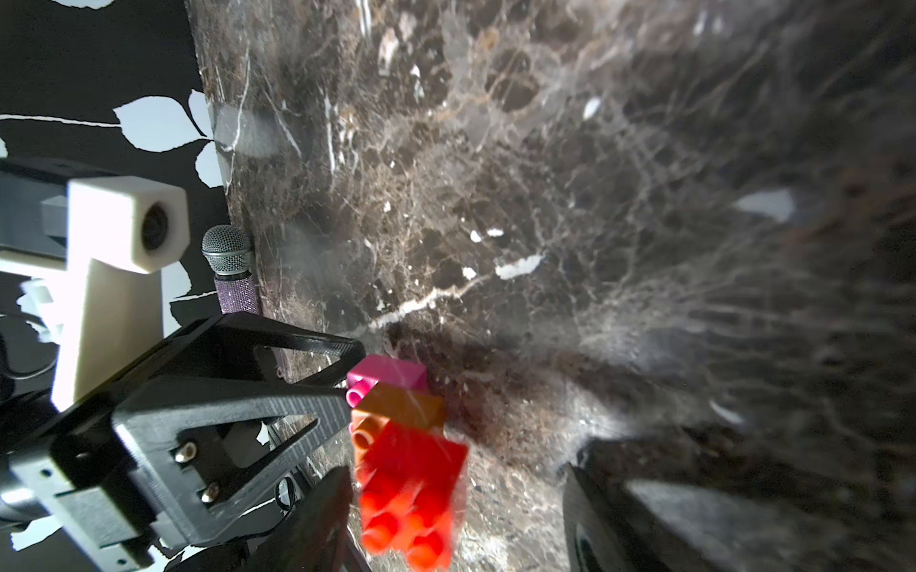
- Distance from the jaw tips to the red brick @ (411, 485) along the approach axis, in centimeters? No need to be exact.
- 1 centimeter
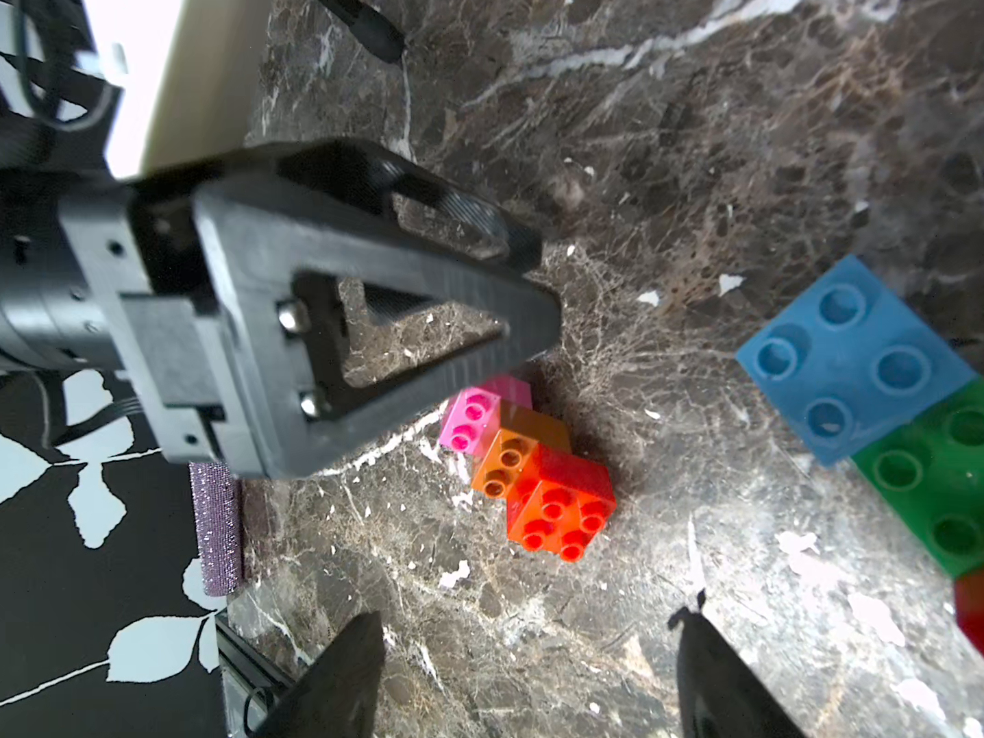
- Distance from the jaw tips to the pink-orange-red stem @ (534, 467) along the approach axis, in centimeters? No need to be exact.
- 7 centimeters
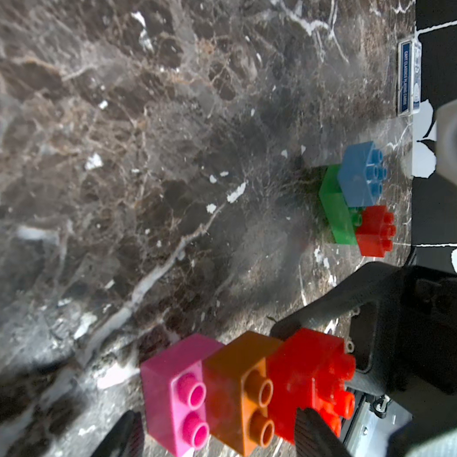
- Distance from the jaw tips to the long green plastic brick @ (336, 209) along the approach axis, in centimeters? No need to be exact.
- 17 centimeters
